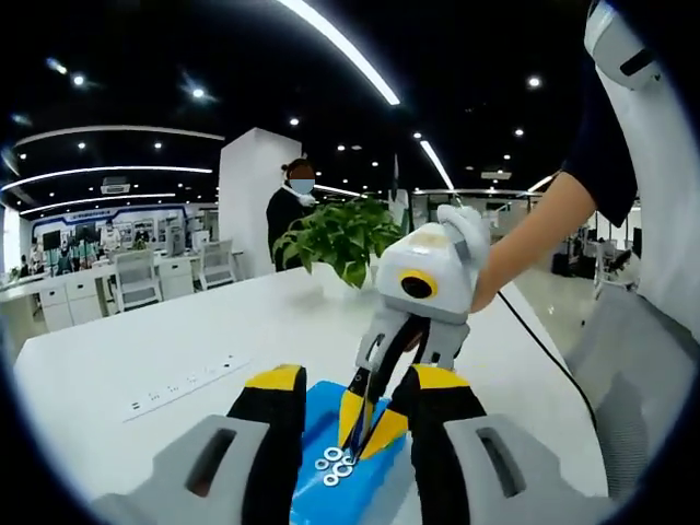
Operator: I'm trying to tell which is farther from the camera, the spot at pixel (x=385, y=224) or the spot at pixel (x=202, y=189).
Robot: The spot at pixel (x=202, y=189).
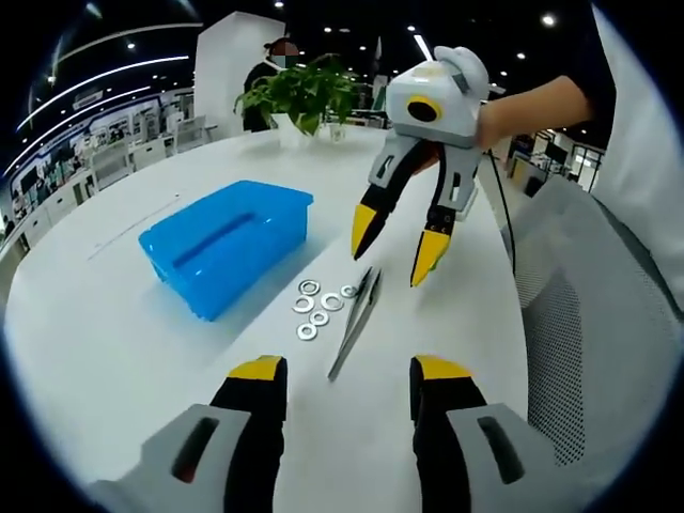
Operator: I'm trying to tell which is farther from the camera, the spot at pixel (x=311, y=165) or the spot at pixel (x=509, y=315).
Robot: The spot at pixel (x=311, y=165).
